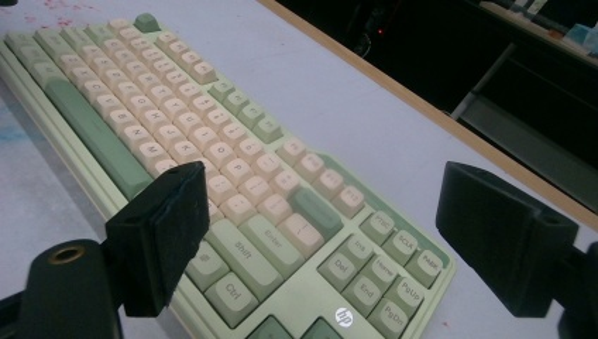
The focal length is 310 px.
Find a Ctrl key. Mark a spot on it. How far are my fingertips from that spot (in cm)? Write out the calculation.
Where the fingertips would meet: pixel (322, 187), depth ≈ 11.2 cm
Ctrl key: pixel (229, 295), depth ≈ 15.1 cm
Forward = object depth - fingertip depth = 15.1 - 11.2 = 3.9 cm
Right of the fingertips ≈ -4.3 cm
Down from the fingertips ≈ 5.6 cm
Straight-line distance = sqrt(forward^2 + right^2 + down^2) = sqrt(3.9^2 + (-4.3)^2 + 5.6^2) = 8.1 cm
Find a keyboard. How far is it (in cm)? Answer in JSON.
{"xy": [315, 266], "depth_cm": 18.1}
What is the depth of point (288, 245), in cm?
18.0
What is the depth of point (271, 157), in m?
0.219
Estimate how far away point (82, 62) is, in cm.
23.8
